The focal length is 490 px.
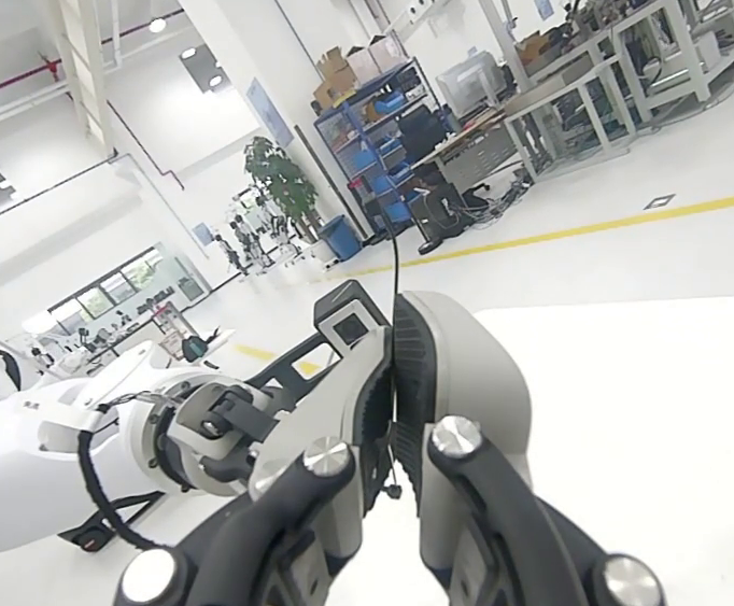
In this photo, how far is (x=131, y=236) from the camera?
270.65 inches

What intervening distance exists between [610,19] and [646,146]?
1135 mm

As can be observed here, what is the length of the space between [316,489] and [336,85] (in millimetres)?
5080

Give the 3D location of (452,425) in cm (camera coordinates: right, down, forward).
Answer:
(1.6, 2.2, 8.5)

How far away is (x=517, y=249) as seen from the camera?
3049 mm

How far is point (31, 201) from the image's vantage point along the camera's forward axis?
6518 mm

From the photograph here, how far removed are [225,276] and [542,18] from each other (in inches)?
193.10

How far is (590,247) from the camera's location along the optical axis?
2.505 metres

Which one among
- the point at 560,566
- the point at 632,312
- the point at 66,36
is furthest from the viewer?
the point at 66,36

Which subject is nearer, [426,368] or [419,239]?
[426,368]

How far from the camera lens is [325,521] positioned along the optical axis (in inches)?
3.17

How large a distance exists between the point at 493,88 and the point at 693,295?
10.567 feet

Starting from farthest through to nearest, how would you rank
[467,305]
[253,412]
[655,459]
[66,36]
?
[66,36] > [467,305] > [655,459] > [253,412]

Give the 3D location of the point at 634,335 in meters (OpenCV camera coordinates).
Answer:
(0.310, 0.039, 0.535)

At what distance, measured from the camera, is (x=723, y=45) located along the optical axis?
3.618m

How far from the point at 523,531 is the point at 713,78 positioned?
4324 mm

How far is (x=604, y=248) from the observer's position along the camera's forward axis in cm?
239.5

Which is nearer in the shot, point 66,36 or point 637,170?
point 637,170

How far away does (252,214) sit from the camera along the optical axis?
6601 millimetres

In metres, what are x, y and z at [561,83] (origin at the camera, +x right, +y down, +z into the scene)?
(1.510, -1.683, 3.694)

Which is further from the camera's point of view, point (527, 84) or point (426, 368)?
point (527, 84)

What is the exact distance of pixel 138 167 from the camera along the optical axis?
6.886 metres

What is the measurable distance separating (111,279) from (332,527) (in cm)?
720.0
